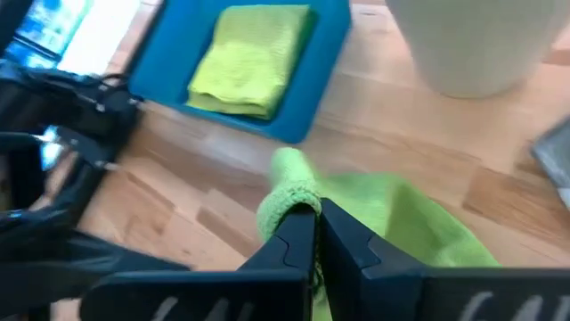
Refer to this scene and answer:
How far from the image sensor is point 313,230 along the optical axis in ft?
0.258

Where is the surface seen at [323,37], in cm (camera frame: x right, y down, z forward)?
(3.5, -12.7, 29.4)

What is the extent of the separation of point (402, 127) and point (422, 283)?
0.255 metres

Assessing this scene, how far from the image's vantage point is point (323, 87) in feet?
1.044

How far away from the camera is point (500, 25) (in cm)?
16.0

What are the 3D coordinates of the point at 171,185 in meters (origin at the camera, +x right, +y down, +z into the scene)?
(-0.159, 0.031, 0.389)

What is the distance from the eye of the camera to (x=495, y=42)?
0.566ft

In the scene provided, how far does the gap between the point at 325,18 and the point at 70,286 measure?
297 millimetres

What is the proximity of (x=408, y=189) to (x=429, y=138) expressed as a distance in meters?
0.051

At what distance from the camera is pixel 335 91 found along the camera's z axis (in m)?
0.317

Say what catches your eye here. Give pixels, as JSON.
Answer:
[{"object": "green towel", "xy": [287, 196]}]

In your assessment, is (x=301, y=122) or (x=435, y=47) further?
(x=301, y=122)

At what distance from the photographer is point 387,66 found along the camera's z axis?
0.971 feet

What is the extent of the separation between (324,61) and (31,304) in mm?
289

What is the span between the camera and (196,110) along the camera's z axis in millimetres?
335

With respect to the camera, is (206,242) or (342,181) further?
(206,242)

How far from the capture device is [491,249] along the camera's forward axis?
0.211m

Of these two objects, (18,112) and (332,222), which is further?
(18,112)
